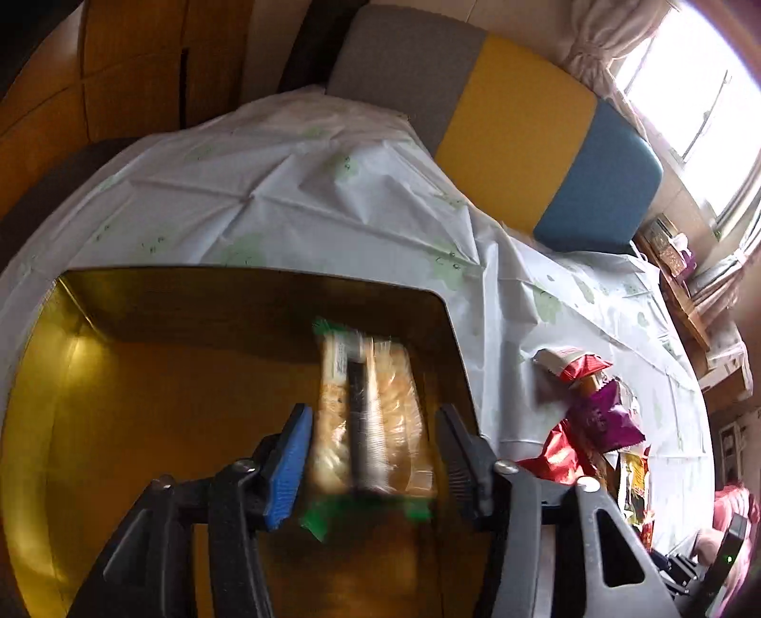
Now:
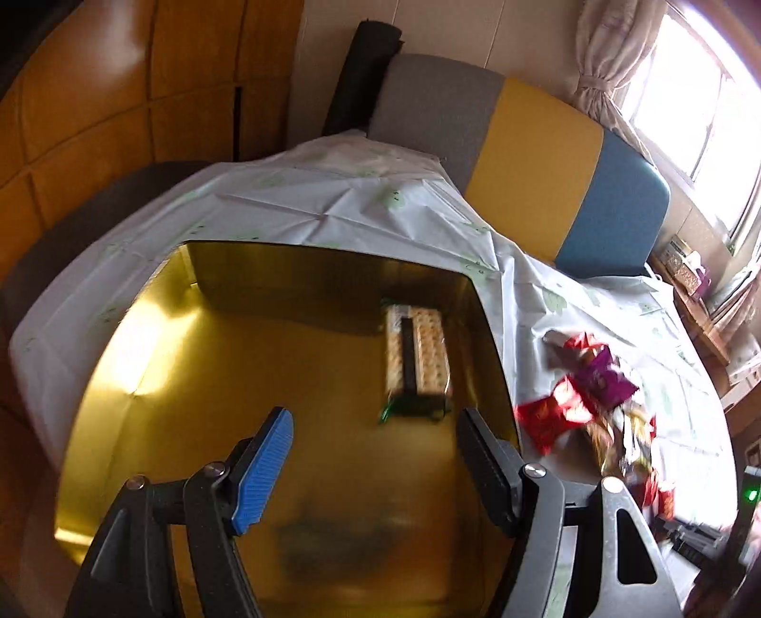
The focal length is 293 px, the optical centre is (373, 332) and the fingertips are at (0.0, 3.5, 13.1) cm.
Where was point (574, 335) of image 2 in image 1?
[573, 360]
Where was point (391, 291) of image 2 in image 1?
[332, 310]
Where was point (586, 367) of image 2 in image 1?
[582, 397]
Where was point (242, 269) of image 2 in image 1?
[135, 299]
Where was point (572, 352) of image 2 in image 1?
[569, 383]
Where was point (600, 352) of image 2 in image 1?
[603, 385]
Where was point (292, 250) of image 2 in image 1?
[194, 273]
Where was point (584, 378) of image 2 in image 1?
[579, 414]
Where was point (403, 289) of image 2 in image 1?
[350, 308]
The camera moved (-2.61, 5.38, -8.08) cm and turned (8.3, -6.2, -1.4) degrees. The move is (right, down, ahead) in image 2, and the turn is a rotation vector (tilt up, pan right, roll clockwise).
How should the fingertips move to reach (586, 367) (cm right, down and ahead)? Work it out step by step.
In image 1: (582, 397)
Lens distortion: too large to triangulate
Depth ~ 24.6 cm
Right of the camera ~ 22.2 cm
Down from the camera ~ 3.6 cm
Offset = (right, down, depth) - fingertips = (22.2, 3.6, 24.6) - (0.0, 3.5, 13.1) = (22.2, 0.1, 11.5) cm
Between the fingers? no
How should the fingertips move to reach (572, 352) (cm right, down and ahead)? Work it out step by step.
In image 1: (569, 383)
Lens distortion: noticeable, but triangulation still works here
With the camera's turn undone = (569, 383) rotated by (-8.3, 6.2, 1.4) degrees = (626, 441)
Parallax in y = 441 - 352 = 89 px
Pixels from centre = 441 - 332 = 109 px
Depth = (focal length * move down - pixels from centre * move ahead) / parallax = (293 * 5.38 - 109 * (-8.08)) / 89 = (1576.34 - (-880.72)) / 89 = 2457.06 / 89 = 27.6 cm
Right of the camera ~ 22.6 cm
Down from the camera ~ 2.3 cm
Offset = (right, down, depth) - fingertips = (22.6, 2.3, 27.6) - (0.0, 3.5, 13.1) = (22.6, -1.2, 14.5) cm
Between the fingers? no
